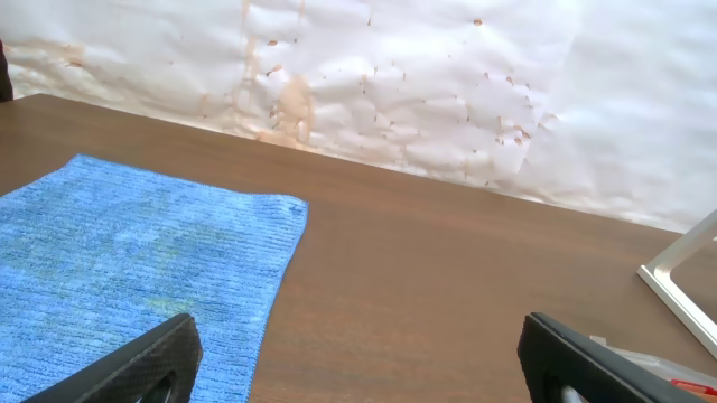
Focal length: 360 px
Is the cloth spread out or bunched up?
The cloth is spread out flat.

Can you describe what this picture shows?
A blue ribbed cloth lies on a brown wooden surface in front of a stained, wrinkled white backdrop, with dark gripper fingers at the bottom and part of a silvery metal frame at the right.

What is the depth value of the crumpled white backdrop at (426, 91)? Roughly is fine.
57 centimeters.

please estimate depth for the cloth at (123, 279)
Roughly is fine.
31 centimeters.

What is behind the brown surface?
A wrinkled white sheet with brownish stains is behind the brown surface.

